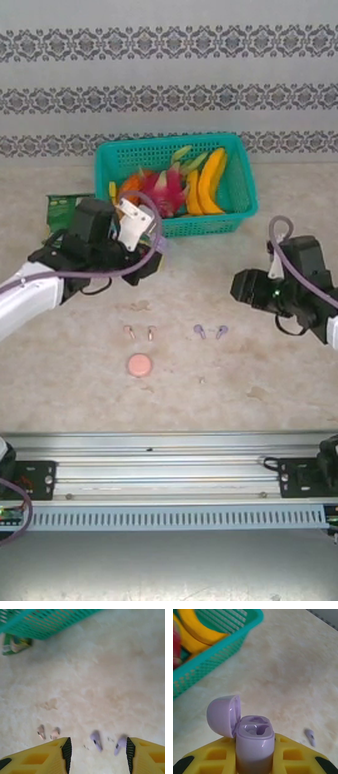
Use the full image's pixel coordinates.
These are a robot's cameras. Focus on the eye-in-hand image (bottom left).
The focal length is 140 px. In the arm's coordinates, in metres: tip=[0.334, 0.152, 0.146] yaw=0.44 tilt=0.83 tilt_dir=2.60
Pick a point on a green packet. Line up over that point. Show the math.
Green packet: at (16, 643)
Spot straight below the gripper: (144, 731)
Gap right in the image: about -0.332 m
Gap up in the image: about 0.236 m
Image right, in the arm's axes = (cos(yaw), sin(yaw)) = (cos(0.44), sin(0.44)) = (0.905, 0.426)
Image up, in the arm's axes = (-sin(yaw), cos(yaw)) = (-0.426, 0.905)
Move = gap right * image right + gap up * image up = -0.332 * (0.905, 0.426) + 0.236 * (-0.426, 0.905) = (-0.401, 0.072) m
Goal = tip + move = (0.334, 0.152) + (-0.401, 0.072) = (-0.067, 0.224) m
Length of the move = sqrt((-0.401)^2 + 0.072^2) = 0.407 m
Lined up before moving (within 0.02 m)? 0.407 >= 0.02, so no
